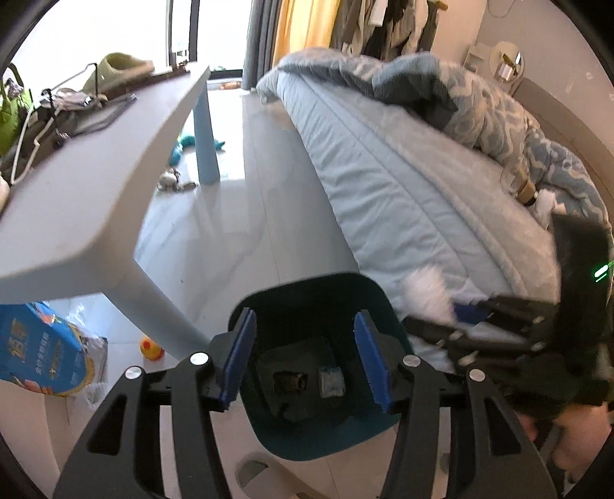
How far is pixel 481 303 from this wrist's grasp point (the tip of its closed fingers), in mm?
148

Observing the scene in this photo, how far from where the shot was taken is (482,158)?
14.00 inches

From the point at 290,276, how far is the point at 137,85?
0.62 meters

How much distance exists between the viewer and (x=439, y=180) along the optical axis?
0.26 metres

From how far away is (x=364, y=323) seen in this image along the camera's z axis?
4.03 inches

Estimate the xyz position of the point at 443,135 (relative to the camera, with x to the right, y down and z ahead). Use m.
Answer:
(0.257, -0.220, 0.342)

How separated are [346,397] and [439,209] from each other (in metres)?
0.43

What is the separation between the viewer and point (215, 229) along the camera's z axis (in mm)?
696

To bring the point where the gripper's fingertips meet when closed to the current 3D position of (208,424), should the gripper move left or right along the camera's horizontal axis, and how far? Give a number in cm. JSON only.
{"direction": "left", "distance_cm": 2.7}

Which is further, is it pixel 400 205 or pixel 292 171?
pixel 292 171

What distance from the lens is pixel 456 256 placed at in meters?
0.24

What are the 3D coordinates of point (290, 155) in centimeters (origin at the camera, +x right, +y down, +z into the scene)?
(-6.4, -44.3, 99.4)

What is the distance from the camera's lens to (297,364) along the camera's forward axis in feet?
1.62

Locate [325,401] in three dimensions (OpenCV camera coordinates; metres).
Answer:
(0.046, 0.326, 0.449)

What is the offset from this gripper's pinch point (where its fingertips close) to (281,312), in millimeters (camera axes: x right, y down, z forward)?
(-37, 56, 230)

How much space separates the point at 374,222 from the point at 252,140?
0.91 metres

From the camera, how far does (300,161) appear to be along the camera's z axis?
3.215 ft

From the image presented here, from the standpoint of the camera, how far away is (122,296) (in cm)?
16.3

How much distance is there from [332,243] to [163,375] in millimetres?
679

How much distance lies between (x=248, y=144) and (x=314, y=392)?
1.04m

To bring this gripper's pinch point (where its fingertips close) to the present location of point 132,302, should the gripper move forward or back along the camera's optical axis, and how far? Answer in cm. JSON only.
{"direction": "forward", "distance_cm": 4.7}

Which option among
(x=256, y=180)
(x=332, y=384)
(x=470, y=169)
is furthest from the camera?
(x=256, y=180)

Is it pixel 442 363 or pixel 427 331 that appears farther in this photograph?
pixel 442 363

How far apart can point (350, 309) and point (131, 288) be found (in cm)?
32.5

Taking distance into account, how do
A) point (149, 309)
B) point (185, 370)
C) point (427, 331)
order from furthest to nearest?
point (149, 309)
point (427, 331)
point (185, 370)

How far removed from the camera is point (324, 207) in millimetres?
817
